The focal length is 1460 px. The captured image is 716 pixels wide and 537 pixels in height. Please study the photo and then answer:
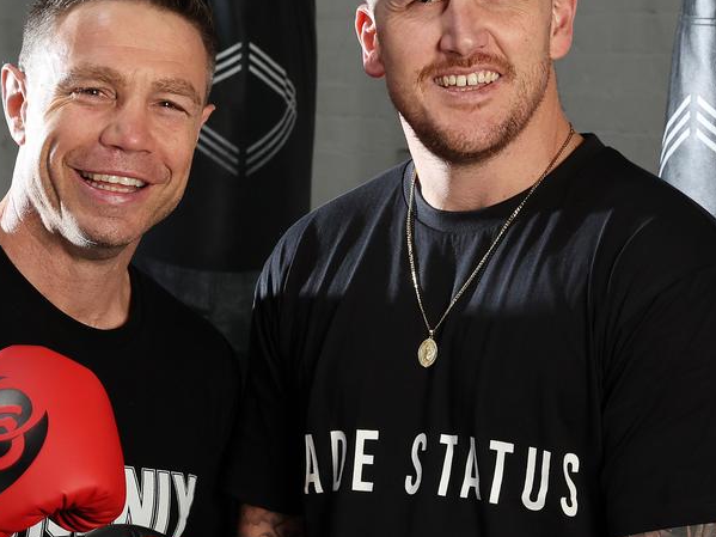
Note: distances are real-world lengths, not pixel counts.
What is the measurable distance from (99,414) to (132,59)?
0.43 meters

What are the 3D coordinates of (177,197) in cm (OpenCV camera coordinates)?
(-21, -8, 172)

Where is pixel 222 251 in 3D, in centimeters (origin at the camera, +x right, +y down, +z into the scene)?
(-25, -3, 274)

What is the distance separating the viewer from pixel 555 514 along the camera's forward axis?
1.52 m

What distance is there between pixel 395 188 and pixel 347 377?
0.84 ft

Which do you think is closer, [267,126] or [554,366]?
[554,366]

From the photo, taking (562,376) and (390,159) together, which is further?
(390,159)

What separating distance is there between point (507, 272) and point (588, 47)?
180 centimetres

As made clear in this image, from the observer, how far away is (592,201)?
158cm

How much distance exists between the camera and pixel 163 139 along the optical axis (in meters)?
1.68

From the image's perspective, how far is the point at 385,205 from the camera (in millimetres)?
1752

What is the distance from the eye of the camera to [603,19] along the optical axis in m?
3.24

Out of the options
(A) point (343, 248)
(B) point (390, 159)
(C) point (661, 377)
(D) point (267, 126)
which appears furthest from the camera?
(B) point (390, 159)

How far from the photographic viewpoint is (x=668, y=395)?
146 cm

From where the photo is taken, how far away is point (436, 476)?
156 cm

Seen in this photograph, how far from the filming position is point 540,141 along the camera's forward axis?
5.41ft

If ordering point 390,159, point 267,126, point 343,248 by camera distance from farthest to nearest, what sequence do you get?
point 390,159, point 267,126, point 343,248

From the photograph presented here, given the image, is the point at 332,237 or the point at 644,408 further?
the point at 332,237

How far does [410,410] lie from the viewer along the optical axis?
1.59 m

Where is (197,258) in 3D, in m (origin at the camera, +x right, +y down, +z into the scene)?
(-0.30, -0.02, 2.72)

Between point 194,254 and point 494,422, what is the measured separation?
1277 mm

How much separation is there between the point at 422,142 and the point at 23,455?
56 centimetres

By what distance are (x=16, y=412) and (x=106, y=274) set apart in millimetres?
331
